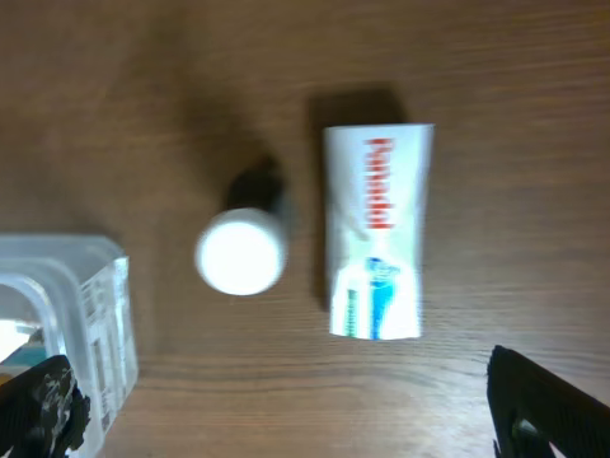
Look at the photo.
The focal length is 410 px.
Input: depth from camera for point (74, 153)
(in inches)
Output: 10 in.
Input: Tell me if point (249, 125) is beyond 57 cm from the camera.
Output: No.
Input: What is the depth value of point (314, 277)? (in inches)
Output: 11 in.
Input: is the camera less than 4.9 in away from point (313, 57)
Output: No.
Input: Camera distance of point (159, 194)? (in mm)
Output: 254 mm.
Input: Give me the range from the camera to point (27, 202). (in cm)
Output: 25 cm.
